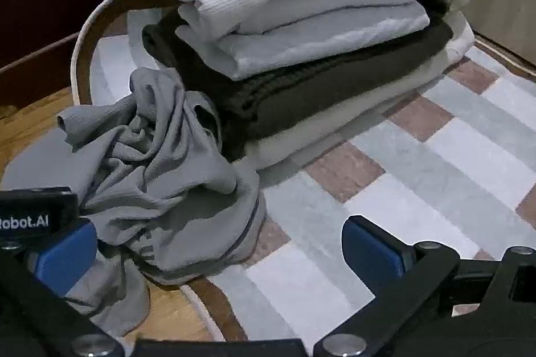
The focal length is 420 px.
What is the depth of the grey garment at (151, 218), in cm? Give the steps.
Actual span ≈ 19.4 cm
Opposite edges: (81, 105), (189, 279)
Span in the image = √((189 - 81)² + (279 - 105)²) = 205 px
Depth = focal length × actual span / span in the image = 420 × 19.4 / 205 = 39.7 cm
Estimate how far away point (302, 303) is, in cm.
34.0
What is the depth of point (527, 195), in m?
0.362
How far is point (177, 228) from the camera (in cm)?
38.3
